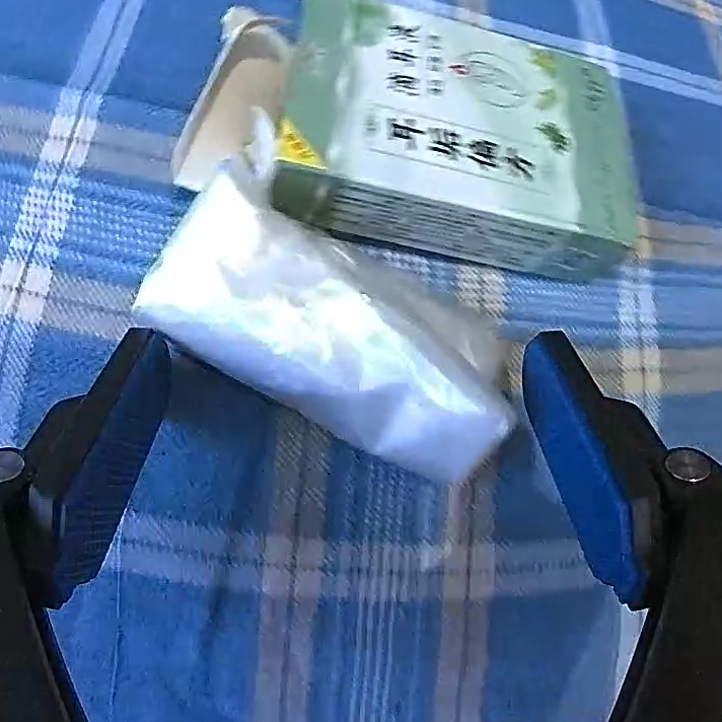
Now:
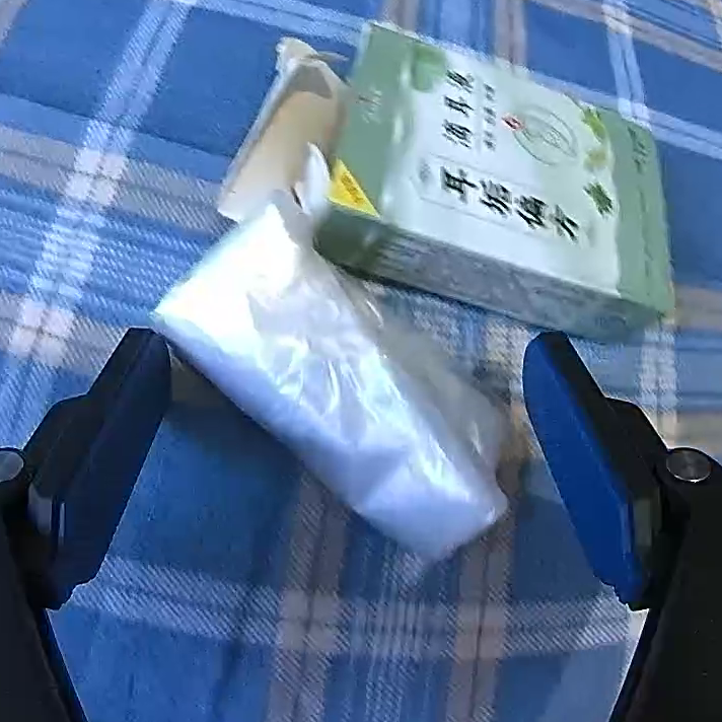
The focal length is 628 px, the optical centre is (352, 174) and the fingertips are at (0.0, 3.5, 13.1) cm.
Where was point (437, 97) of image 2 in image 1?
[380, 50]
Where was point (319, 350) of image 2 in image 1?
[301, 304]
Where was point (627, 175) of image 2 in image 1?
[581, 113]
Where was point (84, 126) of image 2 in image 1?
[57, 93]
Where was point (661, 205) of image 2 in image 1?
[625, 142]
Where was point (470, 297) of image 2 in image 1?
[432, 246]
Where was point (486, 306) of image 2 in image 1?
[451, 254]
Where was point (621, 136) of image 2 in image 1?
[573, 75]
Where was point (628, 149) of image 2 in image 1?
[581, 87]
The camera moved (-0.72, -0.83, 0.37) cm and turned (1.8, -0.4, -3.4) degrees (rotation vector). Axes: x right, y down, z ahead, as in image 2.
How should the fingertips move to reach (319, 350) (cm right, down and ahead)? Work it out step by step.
Same point in image 1: (301, 304)
Lens distortion: too large to triangulate
Depth ≈ 10.5 cm
Right of the camera = (x - centre x) × depth / focal length = (319 - 352) × 10.5 / 628 = -0.6 cm
Down from the camera = (y - centre y) × depth / focal length = (350 - 174) × 10.5 / 628 = 2.9 cm
Offset = (right, down, depth) - fingertips = (-0.6, 2.9, 10.5) - (0.0, 3.5, 13.1) = (-0.6, -0.6, -2.6) cm
Is that point where the fingertips would close? maybe
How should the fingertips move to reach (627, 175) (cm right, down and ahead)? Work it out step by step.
Same point in image 1: (581, 113)
Lens distortion: too large to triangulate
Depth ≈ 14.4 cm
Right of the camera ≈ 6.8 cm
Down from the camera ≈ 0.0 cm
Offset = (right, down, depth) - fingertips = (6.8, 0.0, 14.4) - (0.0, 3.5, 13.1) = (6.8, -3.5, 1.3) cm
Is that point where the fingertips would close? no
